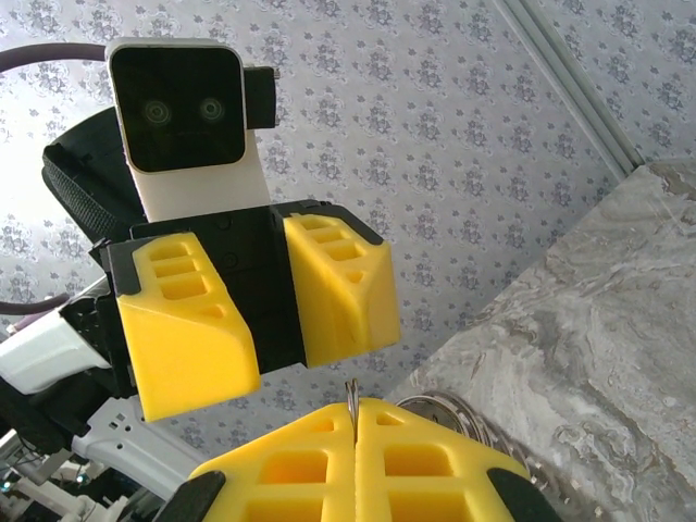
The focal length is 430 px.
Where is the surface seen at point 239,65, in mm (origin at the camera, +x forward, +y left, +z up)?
(151, 39, 70)

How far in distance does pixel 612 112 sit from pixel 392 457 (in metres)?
0.849

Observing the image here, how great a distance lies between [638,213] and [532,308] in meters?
0.210

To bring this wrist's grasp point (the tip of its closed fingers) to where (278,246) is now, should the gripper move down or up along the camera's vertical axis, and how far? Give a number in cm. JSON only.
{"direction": "up", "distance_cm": 4.1}

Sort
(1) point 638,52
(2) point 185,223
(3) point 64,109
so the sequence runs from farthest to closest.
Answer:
1. (3) point 64,109
2. (1) point 638,52
3. (2) point 185,223

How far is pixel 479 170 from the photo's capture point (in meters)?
0.759

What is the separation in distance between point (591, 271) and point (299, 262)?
58.4cm

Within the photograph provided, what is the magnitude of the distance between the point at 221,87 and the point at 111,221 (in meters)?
0.101

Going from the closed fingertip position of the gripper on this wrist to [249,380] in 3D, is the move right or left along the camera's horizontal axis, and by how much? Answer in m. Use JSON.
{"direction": "left", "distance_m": 0.023}

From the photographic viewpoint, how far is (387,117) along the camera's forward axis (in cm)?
72.4

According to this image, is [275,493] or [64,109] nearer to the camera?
[275,493]

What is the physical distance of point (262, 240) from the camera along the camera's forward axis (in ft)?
0.558

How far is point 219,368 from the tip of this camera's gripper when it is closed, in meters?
0.033

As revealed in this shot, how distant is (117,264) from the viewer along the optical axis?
0.121 metres

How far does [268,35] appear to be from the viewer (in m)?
0.681

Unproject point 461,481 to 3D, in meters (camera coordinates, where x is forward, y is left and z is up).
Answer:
(0.061, -0.016, -0.032)

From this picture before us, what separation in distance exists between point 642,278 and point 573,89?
38.7cm

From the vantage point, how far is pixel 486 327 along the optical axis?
2.238 ft

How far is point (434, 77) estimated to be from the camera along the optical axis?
0.722m

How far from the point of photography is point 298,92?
0.701 m

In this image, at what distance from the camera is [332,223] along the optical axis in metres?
0.153

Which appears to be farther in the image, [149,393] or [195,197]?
[195,197]

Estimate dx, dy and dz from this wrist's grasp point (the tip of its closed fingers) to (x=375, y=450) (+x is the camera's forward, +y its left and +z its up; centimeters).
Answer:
(-2.3, -0.3, 0.4)

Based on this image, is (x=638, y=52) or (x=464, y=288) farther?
(x=464, y=288)

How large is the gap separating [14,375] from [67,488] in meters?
0.278

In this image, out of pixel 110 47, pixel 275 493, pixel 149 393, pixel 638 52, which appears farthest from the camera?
pixel 638 52

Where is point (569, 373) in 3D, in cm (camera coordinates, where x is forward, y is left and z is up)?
(49.2, -25.6, -13.1)
